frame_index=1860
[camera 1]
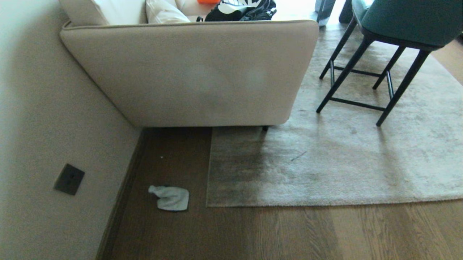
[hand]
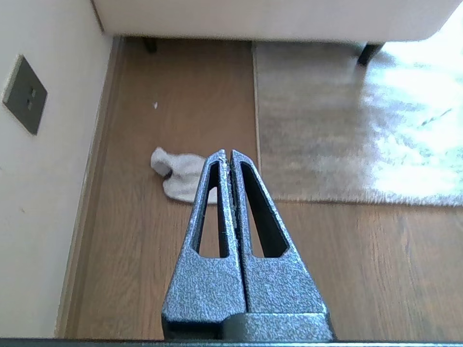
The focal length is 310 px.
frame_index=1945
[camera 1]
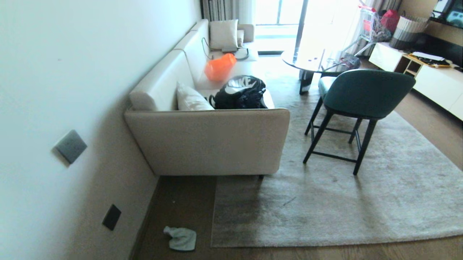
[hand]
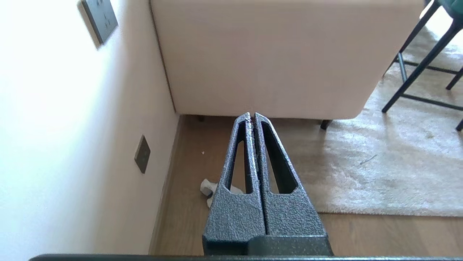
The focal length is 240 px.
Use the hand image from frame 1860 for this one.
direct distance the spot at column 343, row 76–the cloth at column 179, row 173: 0.589 m
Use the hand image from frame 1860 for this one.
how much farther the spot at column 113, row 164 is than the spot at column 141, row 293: 0.117 m
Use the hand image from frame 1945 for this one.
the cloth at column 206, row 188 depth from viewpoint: 0.919 m
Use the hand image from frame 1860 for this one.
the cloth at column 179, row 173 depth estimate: 0.718 m
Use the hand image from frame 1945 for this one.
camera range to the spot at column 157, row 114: 0.823 m
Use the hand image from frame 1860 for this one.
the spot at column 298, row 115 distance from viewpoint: 0.894 m
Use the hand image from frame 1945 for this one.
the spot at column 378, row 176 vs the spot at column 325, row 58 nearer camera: the spot at column 325, row 58
